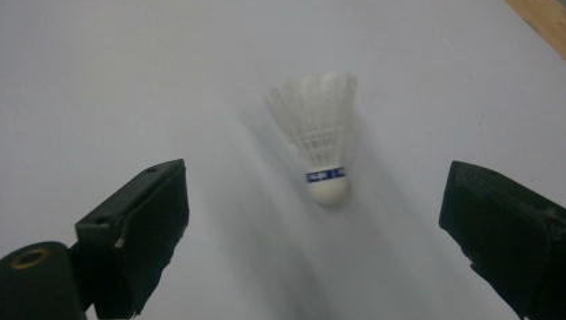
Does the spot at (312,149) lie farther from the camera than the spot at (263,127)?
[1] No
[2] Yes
[1]
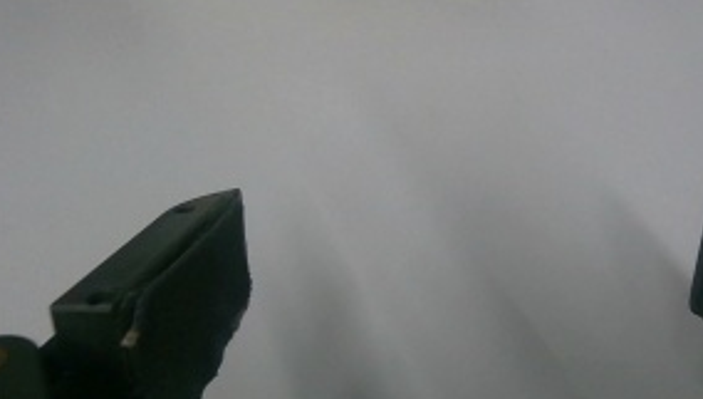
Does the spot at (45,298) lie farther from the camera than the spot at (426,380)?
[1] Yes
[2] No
[1]
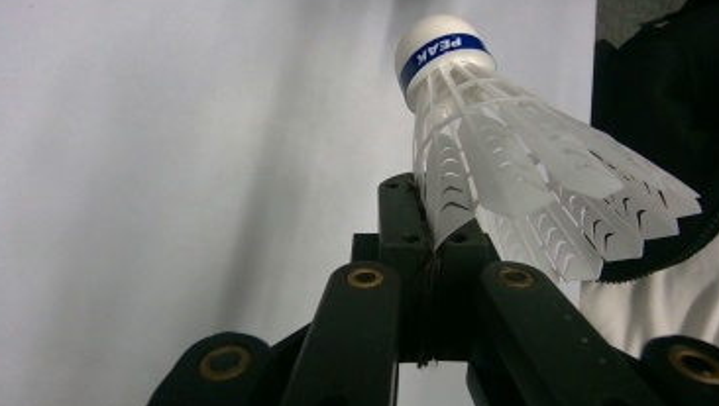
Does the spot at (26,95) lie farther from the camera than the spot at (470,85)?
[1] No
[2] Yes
[2]
